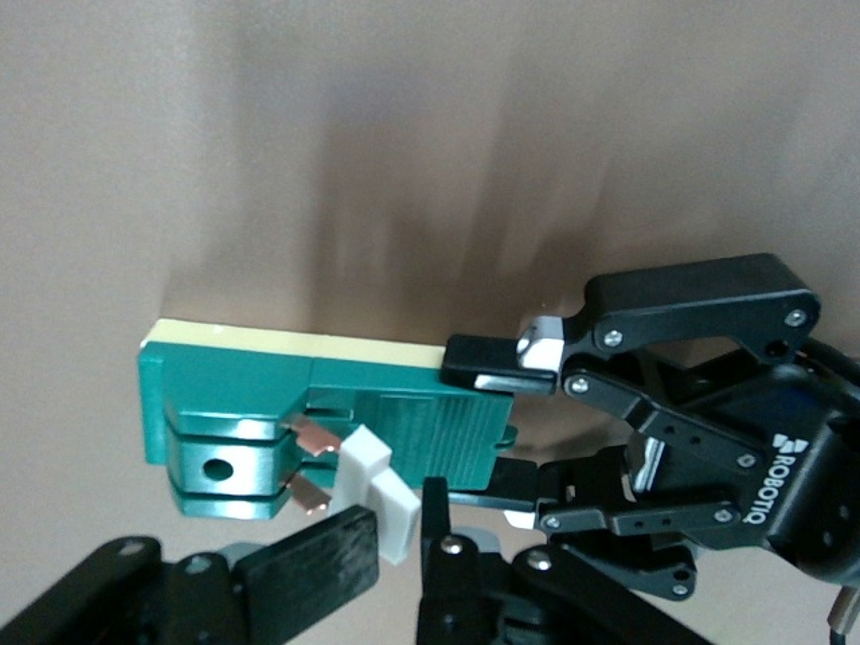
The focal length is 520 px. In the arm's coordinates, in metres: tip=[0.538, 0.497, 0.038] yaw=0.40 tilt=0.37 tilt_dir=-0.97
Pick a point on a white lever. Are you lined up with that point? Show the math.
White lever: at (378, 492)
Going straight down, the gripper lands at: (397, 473)
Offset right in the image ≈ -0.006 m
Offset up in the image ≈ 0.025 m (as if seen from straight overhead; perspective puts the point's pixel below the landing spot)
Image right, in the arm's axes = (cos(yaw), sin(yaw)) = (cos(0.40), sin(0.40)) = (0.921, 0.389)
Image up, in the arm's axes = (-sin(yaw), cos(yaw)) = (-0.389, 0.921)
Move = offset right × image right + offset up × image up = -0.006 × (0.921, 0.389) + 0.025 × (-0.389, 0.921) = (-0.015, 0.021) m
Goal = tip + move = (0.538, 0.497) + (-0.015, 0.021) = (0.523, 0.518) m
Length of the move = √((-0.015)² + 0.021²) = 0.026 m
Lined up (within 0.02 m)? 0.026 ≥ 0.02, so no
